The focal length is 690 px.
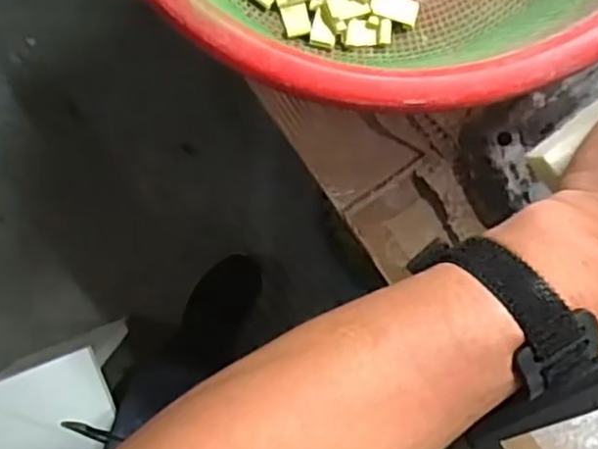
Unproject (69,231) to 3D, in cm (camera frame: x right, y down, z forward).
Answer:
(-38.1, 1.2, 112.2)

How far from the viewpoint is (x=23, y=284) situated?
43.75 inches

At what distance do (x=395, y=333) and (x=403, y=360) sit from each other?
0.01 meters

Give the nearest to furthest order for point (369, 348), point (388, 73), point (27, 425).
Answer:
point (369, 348) < point (388, 73) < point (27, 425)

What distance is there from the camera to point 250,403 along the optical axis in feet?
0.79

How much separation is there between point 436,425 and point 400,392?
21 mm

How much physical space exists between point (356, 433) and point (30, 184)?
98.4 centimetres

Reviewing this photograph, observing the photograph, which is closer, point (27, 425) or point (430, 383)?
point (430, 383)

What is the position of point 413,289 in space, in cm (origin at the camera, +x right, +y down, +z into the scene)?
(4.5, 2.6, 28.2)

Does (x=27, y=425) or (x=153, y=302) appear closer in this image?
(x=27, y=425)

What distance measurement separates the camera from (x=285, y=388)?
246mm

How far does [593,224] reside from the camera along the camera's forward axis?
291mm

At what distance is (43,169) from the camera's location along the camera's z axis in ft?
3.64

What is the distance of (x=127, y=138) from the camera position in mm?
1155

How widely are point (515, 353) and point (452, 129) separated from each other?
1.113 ft

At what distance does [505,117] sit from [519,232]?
0.28 meters

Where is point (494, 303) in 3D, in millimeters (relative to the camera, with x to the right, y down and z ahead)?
(74, 30, 271)

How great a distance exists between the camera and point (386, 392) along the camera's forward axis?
25.5 cm

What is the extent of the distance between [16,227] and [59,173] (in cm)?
11.4

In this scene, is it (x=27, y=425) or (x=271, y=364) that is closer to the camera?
(x=271, y=364)

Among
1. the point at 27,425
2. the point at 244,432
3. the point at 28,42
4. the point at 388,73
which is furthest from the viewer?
the point at 28,42

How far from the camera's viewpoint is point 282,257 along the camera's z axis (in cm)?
115.1

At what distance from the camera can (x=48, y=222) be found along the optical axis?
111.1 cm
